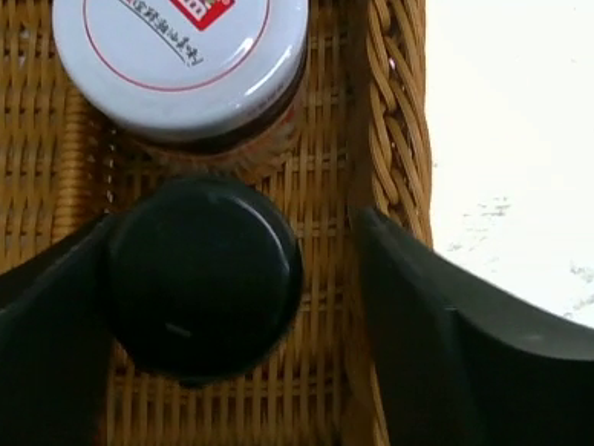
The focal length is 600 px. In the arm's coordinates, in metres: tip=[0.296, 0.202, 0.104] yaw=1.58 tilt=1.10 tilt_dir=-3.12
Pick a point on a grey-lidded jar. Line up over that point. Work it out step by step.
Grey-lidded jar: at (182, 19)
Going straight down, the gripper lands at: (239, 224)
Offset right in the image ~ -0.011 m
Offset up in the image ~ 0.045 m
Image right, in the arm's axes = (cos(yaw), sin(yaw)) = (cos(1.58), sin(1.58)) = (-0.009, 1.000)
Image up, in the arm's axes = (-sin(yaw), cos(yaw)) = (-1.000, -0.009)
Move = offset right * image right + offset up * image up = -0.011 * (-0.009, 1.000) + 0.045 * (-1.000, -0.009) = (-0.045, -0.011) m
Target = tip + move = (0.296, 0.202) + (-0.045, -0.011) = (0.251, 0.191) m
Distance to move = sqrt((-0.045)**2 + (-0.011)**2) = 0.046 m
Already lined up (within 0.02 m)? 0.046 >= 0.02, so no
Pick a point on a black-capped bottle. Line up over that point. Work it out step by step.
Black-capped bottle: at (204, 275)
Going straight down, the gripper lands at: (239, 224)
Offset right in the image ~ -0.004 m
Offset up in the image ~ -0.013 m
Image right, in the arm's axes = (cos(yaw), sin(yaw)) = (cos(1.58), sin(1.58)) = (-0.009, 1.000)
Image up, in the arm's axes = (-sin(yaw), cos(yaw)) = (-1.000, -0.009)
Move = offset right * image right + offset up * image up = -0.004 * (-0.009, 1.000) + (-0.013) * (-1.000, -0.009) = (0.013, -0.004) m
Target = tip + move = (0.296, 0.202) + (0.013, -0.004) = (0.309, 0.198) m
Distance to move = sqrt(0.013**2 + (-0.004)**2) = 0.014 m
Already lined up (within 0.02 m)? 0.014 < 0.02, so yes
